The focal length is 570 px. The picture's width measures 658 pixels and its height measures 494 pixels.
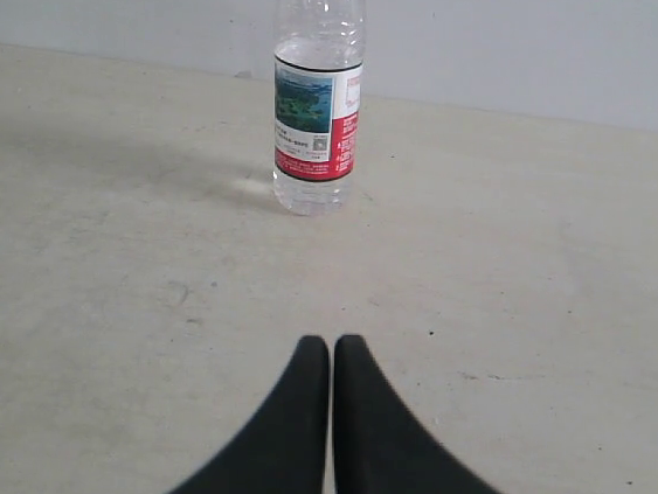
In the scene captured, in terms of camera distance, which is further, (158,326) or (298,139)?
(298,139)

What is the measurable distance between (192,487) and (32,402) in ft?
0.948

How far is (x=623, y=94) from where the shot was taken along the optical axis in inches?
23.97

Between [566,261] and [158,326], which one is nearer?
[158,326]

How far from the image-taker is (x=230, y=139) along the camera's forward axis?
1.844ft

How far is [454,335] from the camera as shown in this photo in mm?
367

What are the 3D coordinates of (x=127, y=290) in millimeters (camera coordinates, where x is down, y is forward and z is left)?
(28, 385, 132)

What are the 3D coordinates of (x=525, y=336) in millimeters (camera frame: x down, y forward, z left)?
(57, 371, -126)

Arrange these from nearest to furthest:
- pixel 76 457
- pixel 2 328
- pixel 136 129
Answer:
1. pixel 76 457
2. pixel 2 328
3. pixel 136 129

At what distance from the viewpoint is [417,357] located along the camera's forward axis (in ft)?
1.154

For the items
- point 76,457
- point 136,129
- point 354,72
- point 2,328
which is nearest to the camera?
point 76,457

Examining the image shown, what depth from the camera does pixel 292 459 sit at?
0.242ft

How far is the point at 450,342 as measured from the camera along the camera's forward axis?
363 millimetres

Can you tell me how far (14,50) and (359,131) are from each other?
1.486ft

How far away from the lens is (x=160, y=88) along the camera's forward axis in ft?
2.143

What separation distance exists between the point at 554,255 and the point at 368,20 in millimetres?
332

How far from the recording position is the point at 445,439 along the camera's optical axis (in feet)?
1.011

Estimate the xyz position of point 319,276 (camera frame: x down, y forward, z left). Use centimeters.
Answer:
(2.1, 40.6, 0.7)

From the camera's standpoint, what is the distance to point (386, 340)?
362 millimetres

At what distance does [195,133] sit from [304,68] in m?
0.207

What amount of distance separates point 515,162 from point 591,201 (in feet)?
0.269

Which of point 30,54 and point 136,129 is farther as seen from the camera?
point 30,54

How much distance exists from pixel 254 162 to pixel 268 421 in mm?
461
